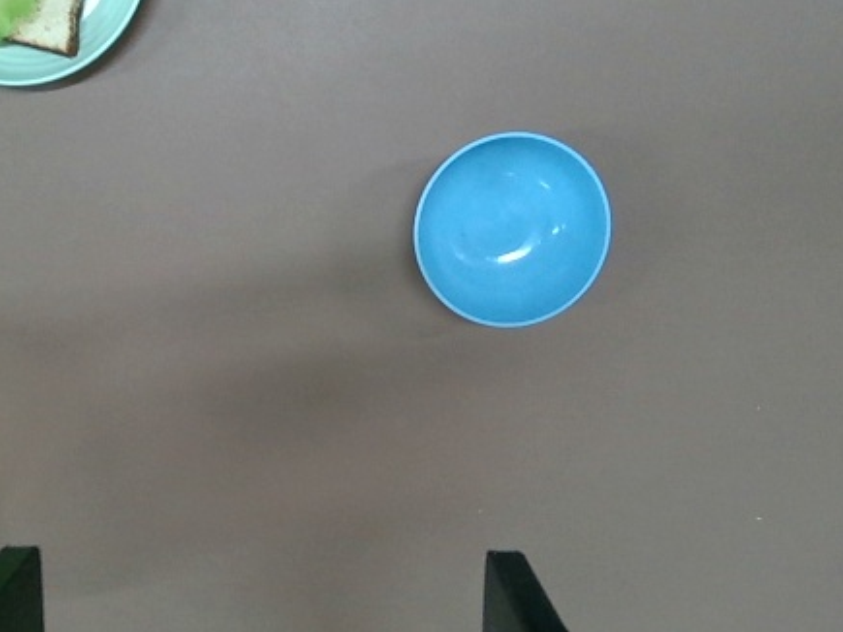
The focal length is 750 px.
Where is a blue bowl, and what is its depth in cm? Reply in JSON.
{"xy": [512, 216], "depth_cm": 54.8}
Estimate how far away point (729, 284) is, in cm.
56.7
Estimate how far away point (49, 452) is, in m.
0.612
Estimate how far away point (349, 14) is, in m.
0.527
